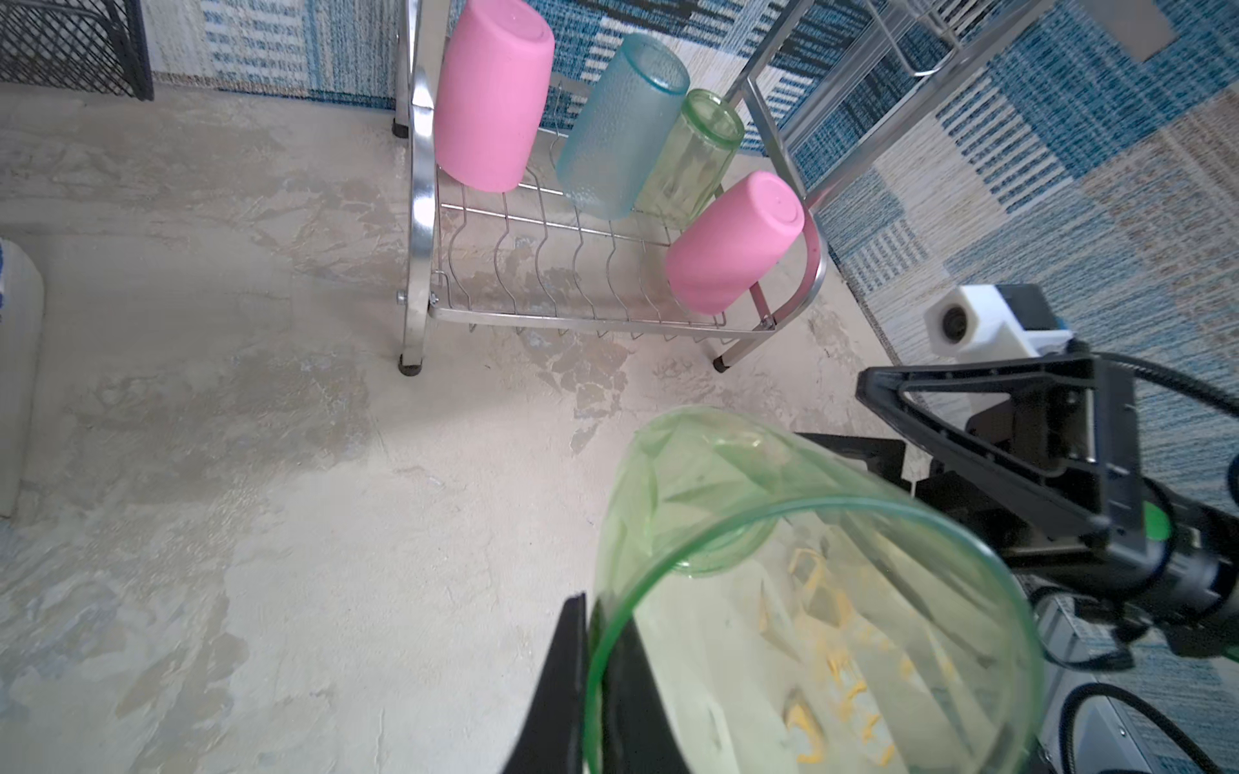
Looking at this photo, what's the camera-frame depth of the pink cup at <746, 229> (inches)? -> 13.2 inches
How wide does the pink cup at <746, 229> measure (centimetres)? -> 7.0 centimetres
